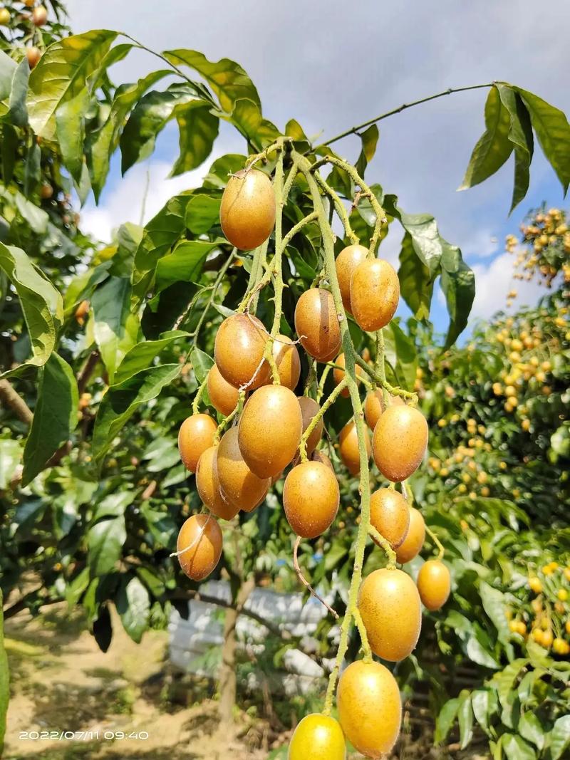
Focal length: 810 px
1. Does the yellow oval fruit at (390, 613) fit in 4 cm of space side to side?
Yes.
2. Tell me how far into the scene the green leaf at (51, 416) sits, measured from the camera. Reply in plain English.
The camera is separated from the green leaf at (51, 416) by 36.5 cm.
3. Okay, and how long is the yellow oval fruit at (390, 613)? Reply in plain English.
The maximum extent of the yellow oval fruit at (390, 613) is roughly 3.1 cm.
